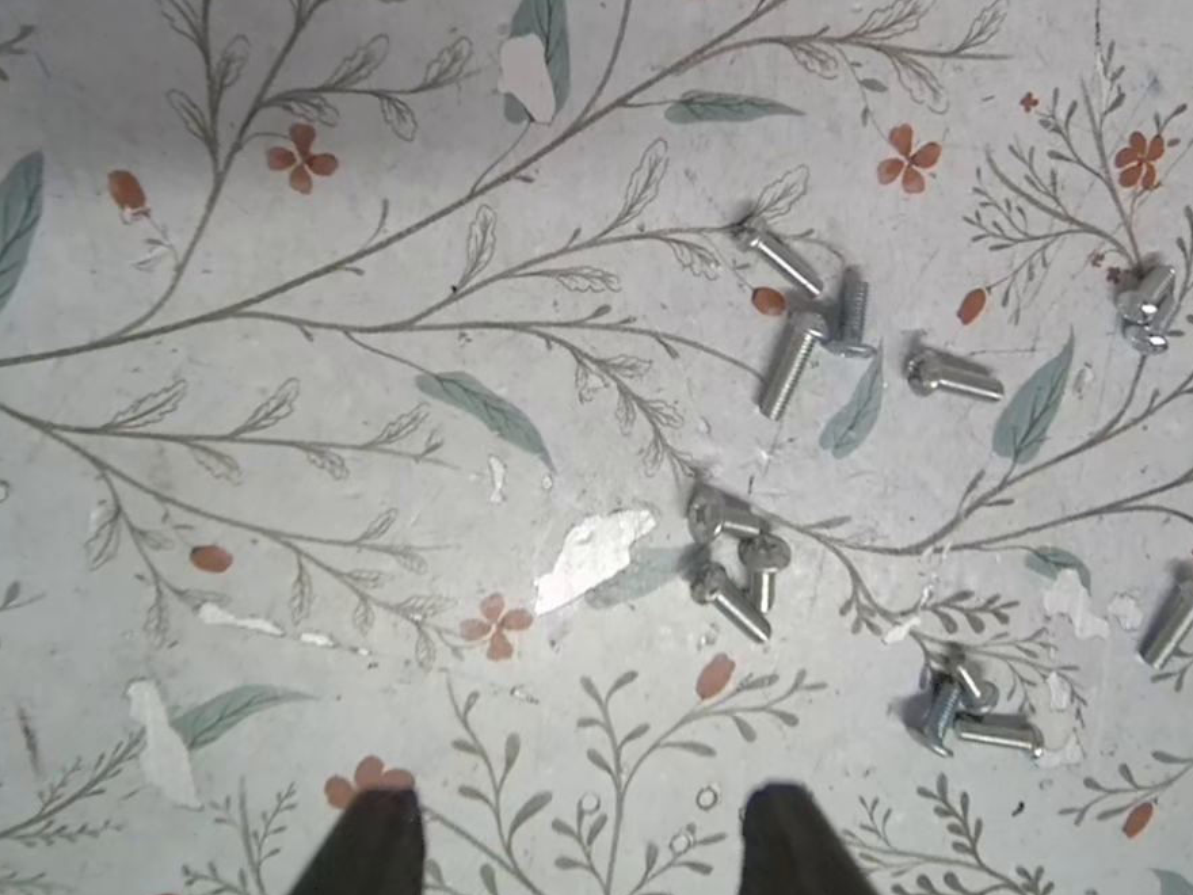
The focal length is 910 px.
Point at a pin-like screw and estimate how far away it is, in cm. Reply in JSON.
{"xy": [810, 334], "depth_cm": 19.6}
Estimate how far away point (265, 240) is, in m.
0.178
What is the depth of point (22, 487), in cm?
17.9
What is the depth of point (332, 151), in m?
0.177
